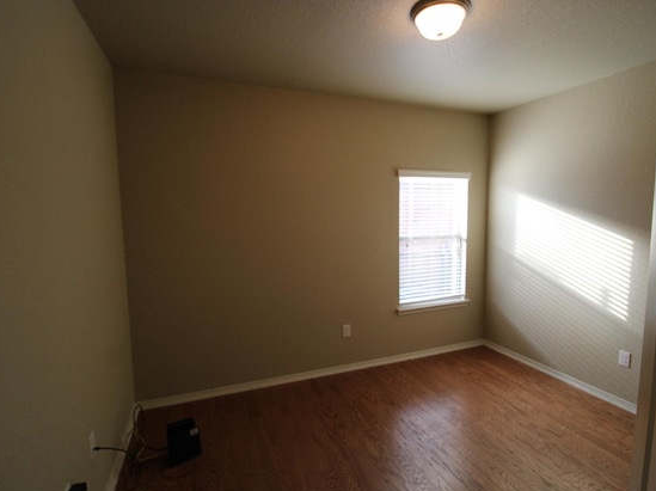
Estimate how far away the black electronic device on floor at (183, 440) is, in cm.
207.4
